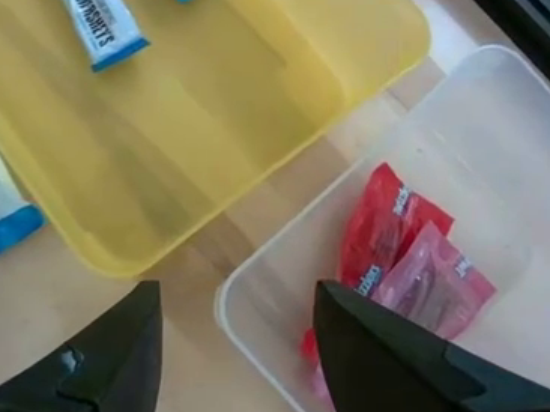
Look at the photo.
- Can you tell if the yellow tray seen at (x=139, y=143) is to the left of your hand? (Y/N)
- Y
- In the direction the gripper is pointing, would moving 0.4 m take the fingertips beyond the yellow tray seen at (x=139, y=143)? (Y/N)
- Y
